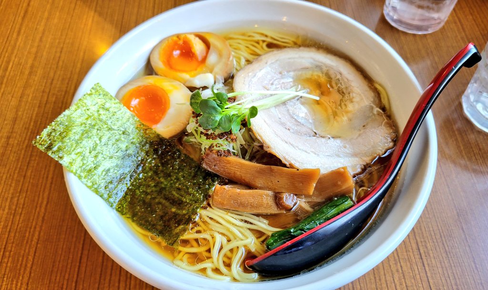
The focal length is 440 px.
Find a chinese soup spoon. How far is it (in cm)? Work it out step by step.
Pixel: (369, 203)
Edges: (281, 275), (478, 53)
Apparent span = sqrt((478 - 281)**2 + (275 - 53)**2) = 297 px
True span ~ 15.7 cm
Depth = focal length * true span / apparent span = 440 * 15.7 / 297 = 23.3 cm
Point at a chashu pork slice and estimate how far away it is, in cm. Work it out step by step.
Pixel: (322, 119)
Edges: (243, 67), (385, 151)
Apparent span = sqrt((385 - 243)**2 + (151 - 67)**2) = 165 px
True span ~ 10.6 cm
Depth = focal length * true span / apparent span = 440 * 10.6 / 165 = 28.3 cm
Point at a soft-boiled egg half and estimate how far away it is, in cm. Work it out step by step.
Pixel: (193, 58)
Edges: (150, 56), (233, 61)
Apparent span = sqrt((233 - 150)**2 + (61 - 56)**2) = 83 px
True span ~ 5.7 cm
Depth = focal length * true span / apparent span = 440 * 5.7 / 83 = 30.2 cm
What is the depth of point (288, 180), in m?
0.251
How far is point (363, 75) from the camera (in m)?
0.297
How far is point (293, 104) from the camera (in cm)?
29.4
